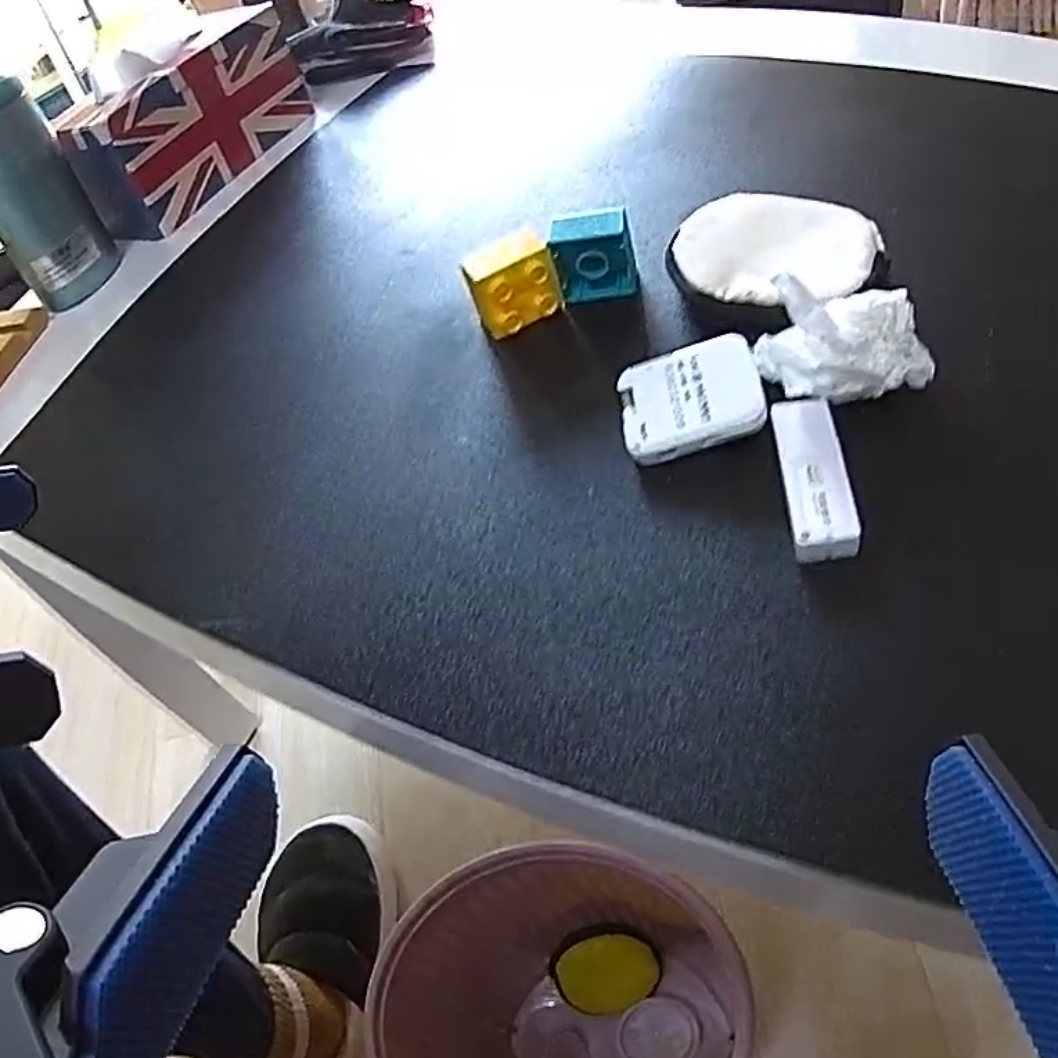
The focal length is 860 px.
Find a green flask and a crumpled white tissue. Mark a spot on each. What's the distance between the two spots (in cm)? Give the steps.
Green flask: at (31, 194), depth ≈ 40.7 cm
Crumpled white tissue: at (855, 346), depth ≈ 25.8 cm
Difference across the image ≈ 44.8 cm
Depth difference = 40.7 − 25.8 = 14.9 cm
Straight-line distance = √(difference across the image² + depth difference²) = √(44.8² + 14.9²) = 47.2 cm
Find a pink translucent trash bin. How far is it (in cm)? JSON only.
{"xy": [564, 1025], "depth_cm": 54.7}
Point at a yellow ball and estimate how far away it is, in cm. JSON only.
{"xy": [605, 972], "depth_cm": 54.8}
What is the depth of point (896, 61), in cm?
44.1
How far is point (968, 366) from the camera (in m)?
0.281
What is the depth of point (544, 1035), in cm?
54.5
